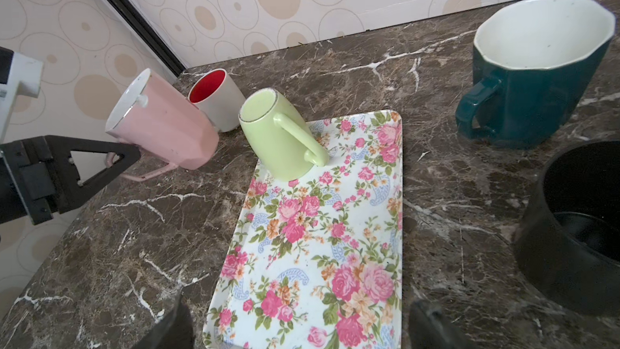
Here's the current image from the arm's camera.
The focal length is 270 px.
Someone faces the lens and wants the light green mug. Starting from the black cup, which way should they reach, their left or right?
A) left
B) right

B) right

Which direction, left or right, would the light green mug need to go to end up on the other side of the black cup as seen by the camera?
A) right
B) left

A) right

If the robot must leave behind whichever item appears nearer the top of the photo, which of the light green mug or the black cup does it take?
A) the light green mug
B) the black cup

B) the black cup

